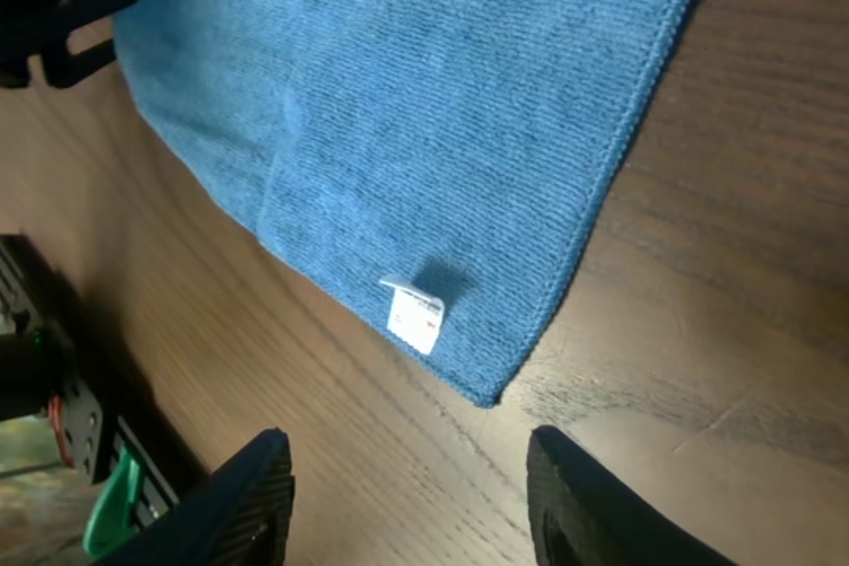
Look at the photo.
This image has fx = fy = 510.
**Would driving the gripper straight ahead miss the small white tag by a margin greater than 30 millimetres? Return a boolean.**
false

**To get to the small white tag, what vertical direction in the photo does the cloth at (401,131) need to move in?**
down

